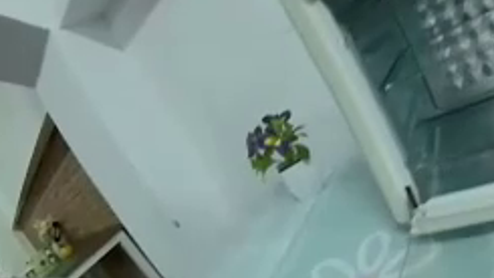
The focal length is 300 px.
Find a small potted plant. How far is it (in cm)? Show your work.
Pixel: (273, 142)
Endpoints: (268, 114), (289, 190)
Span in pixels = sqrt((289 - 268)**2 + (190 - 114)**2) = 79 px
True span ~ 13.5 cm
Distance = focal length * true span / span in pixels = 300 * 13.5 / 79 = 51.3 cm
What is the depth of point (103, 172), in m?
1.036
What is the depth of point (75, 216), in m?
2.189
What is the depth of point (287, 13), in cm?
23.6
